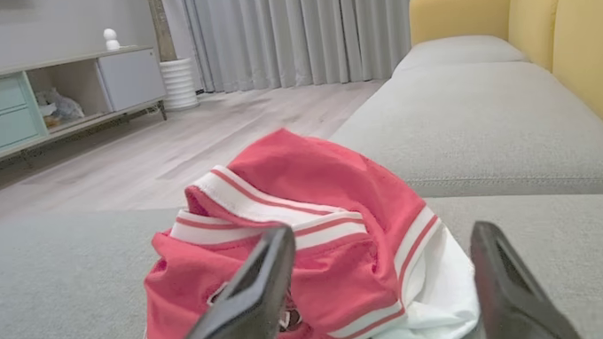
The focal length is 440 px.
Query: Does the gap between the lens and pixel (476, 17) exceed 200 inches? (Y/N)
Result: N
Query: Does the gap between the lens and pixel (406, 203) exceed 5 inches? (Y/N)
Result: Y
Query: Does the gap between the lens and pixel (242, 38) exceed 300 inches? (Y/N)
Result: N
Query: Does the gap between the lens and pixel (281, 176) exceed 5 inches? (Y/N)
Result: Y
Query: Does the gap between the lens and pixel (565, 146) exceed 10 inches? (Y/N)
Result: Y
